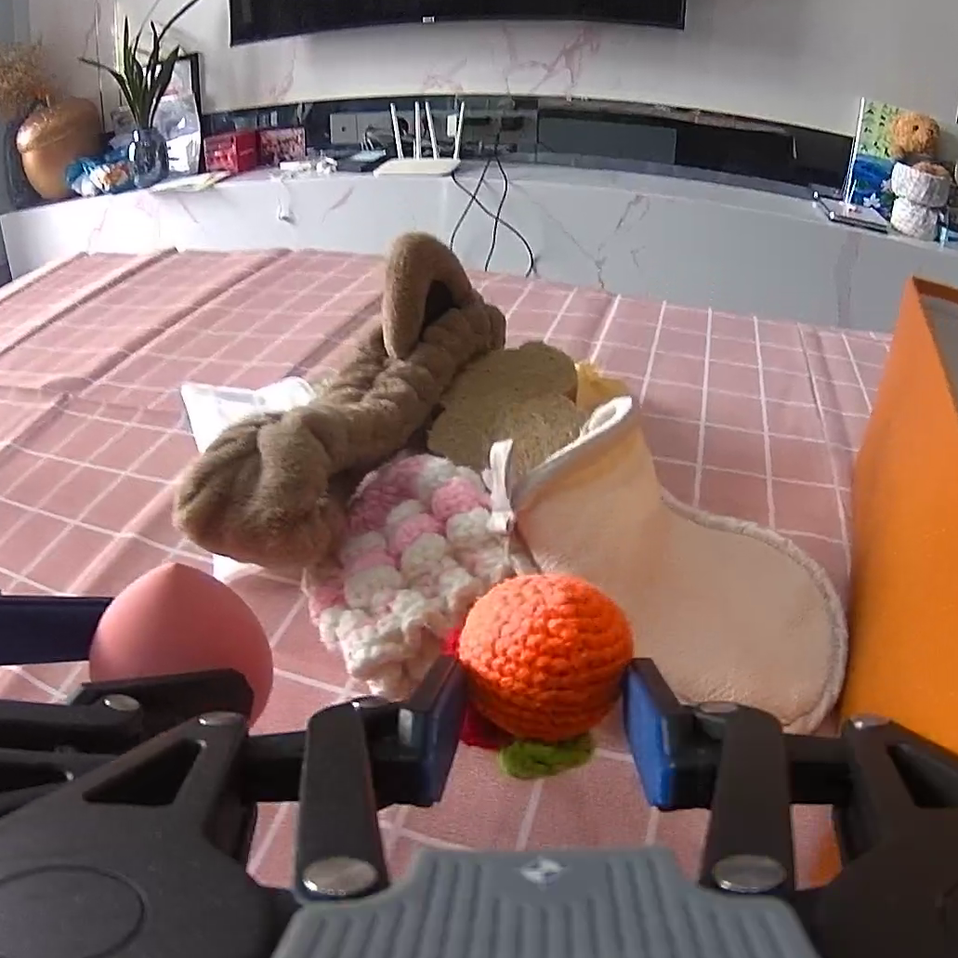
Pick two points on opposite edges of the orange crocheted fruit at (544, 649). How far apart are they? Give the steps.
Physical size ≈ 3.4 cm
Edge pixels: (514, 735), (570, 576)
Size in the image = √((570 − 514)² + (735 − 576)²) = 169 px
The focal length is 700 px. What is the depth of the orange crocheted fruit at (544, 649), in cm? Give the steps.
Depth = focal length × physical size ÷ size in the image = 700 × 3.4 ÷ 169 = 14.1 cm
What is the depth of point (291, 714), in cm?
23.0
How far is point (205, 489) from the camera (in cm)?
22.2
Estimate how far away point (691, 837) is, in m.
0.20
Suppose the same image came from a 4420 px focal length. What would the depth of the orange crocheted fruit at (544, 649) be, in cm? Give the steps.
Depth = focal length × physical size ÷ size in the image = 4420 × 3.4 ÷ 169 = 88.9 cm
